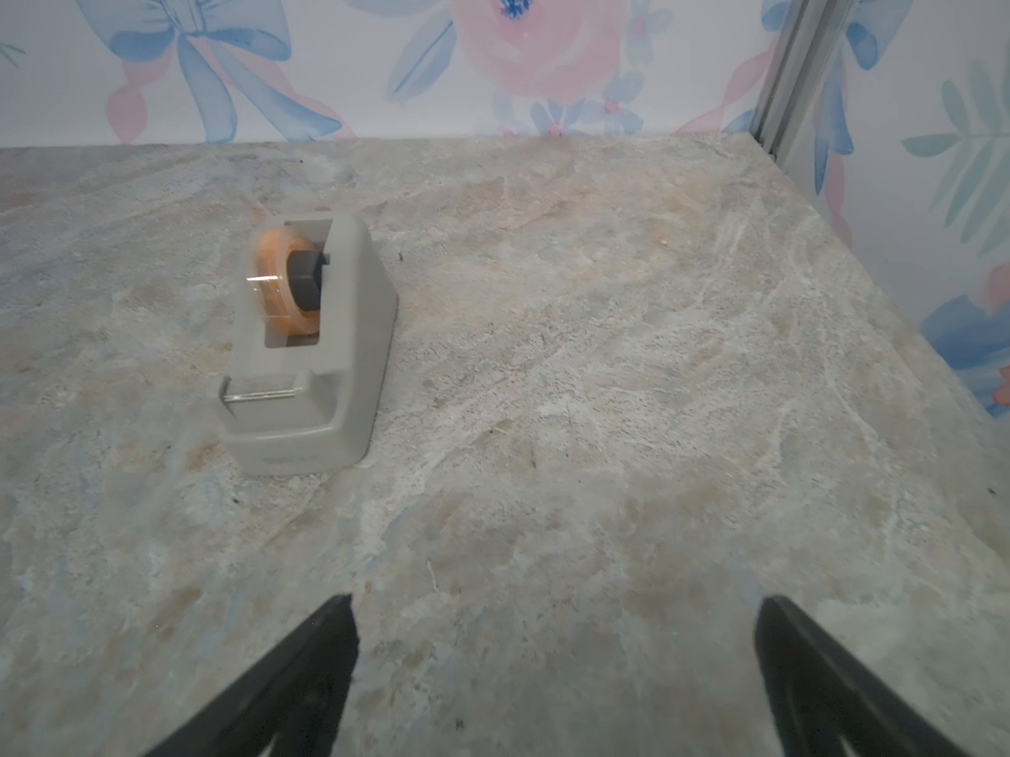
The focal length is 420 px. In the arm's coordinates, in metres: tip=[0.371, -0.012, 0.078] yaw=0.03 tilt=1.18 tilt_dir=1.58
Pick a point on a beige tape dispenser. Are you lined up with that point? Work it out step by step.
Beige tape dispenser: at (297, 398)
Spot straight below the gripper: (546, 674)
Gap right in the picture ≈ -0.096 m
Gap up in the picture ≈ 0.078 m
Picture right, in the arm's axes = (cos(yaw), sin(yaw)) = (cos(0.03), sin(0.03)) = (1.000, 0.030)
Picture up, in the arm's axes = (-sin(yaw), cos(yaw)) = (-0.030, 1.000)
Move = gap right · picture right + gap up · picture up = -0.096 · (1.000, 0.030) + 0.078 · (-0.030, 1.000) = (-0.098, 0.075) m
Target = tip + move = (0.371, -0.012) + (-0.098, 0.075) = (0.273, 0.063) m
Length of the move = √((-0.098)² + 0.075²) = 0.123 m
Lined up (within 0.02 m)? 0.123 ≥ 0.02, so no
